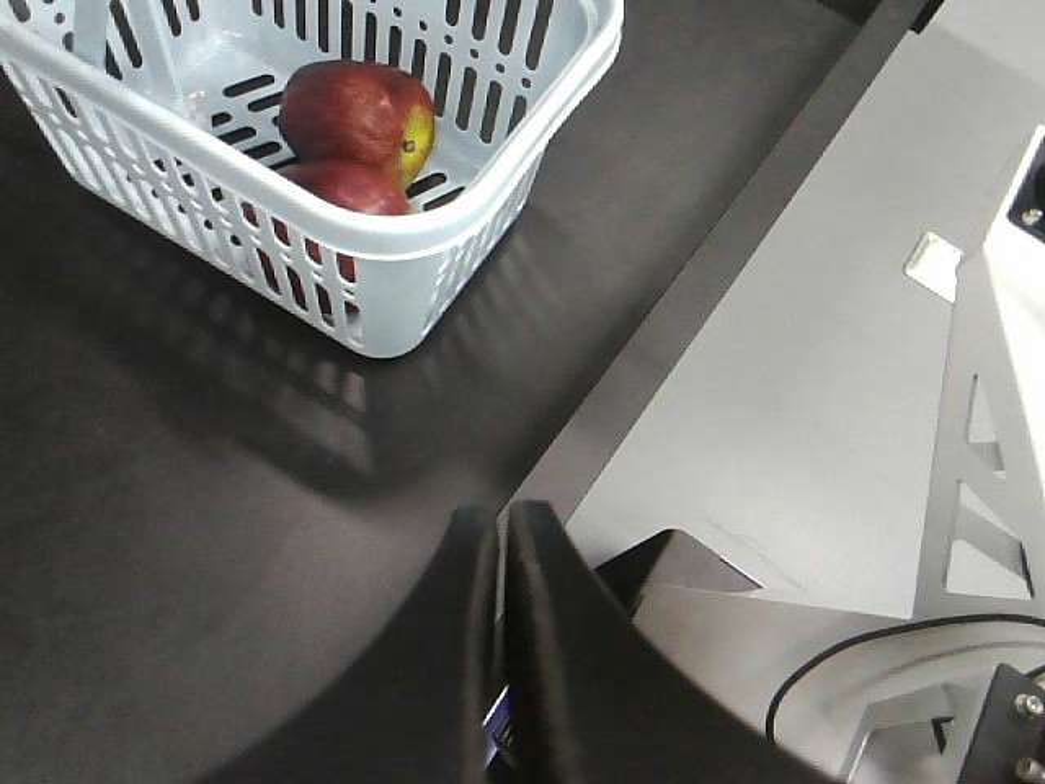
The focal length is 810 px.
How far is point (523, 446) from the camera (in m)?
0.410
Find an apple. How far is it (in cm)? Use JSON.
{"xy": [368, 113], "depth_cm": 41.3}
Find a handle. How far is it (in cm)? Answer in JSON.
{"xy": [154, 36], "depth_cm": 42.9}
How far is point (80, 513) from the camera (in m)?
0.365
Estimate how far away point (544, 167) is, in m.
0.504
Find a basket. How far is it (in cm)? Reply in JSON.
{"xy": [154, 77], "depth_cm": 44.8}
